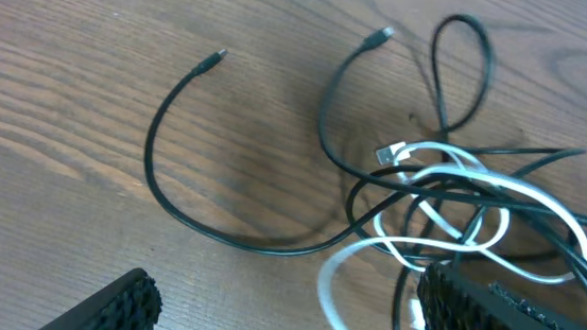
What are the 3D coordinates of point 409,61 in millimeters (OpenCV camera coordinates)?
(105, -95, 315)

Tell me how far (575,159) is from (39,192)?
0.441 metres

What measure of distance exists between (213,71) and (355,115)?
12.2 cm

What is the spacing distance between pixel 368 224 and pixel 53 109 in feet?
0.820

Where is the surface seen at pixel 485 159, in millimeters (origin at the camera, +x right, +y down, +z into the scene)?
(167, -5, 300)

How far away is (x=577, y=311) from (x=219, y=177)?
30.2 centimetres

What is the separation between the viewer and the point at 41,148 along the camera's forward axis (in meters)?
0.239

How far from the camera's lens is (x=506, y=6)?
0.355 metres

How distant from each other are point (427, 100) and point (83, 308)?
0.301 meters

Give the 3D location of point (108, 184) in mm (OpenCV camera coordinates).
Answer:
(-131, 14, 240)

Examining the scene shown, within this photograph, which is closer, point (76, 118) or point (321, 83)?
point (76, 118)

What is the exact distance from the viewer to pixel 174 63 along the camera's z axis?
0.275 metres

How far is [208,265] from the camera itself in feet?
0.778

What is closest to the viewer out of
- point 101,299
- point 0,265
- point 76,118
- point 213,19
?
point 101,299

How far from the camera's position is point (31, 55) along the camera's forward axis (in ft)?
0.840

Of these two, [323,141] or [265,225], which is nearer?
[265,225]

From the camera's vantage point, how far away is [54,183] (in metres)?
0.234

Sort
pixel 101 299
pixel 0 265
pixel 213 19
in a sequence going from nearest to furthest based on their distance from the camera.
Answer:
pixel 101 299, pixel 0 265, pixel 213 19

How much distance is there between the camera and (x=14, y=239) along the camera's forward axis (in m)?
0.220

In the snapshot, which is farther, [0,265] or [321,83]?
[321,83]

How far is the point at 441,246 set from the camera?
0.269 metres

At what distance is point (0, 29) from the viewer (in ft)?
0.845

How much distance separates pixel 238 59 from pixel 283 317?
0.665 feet
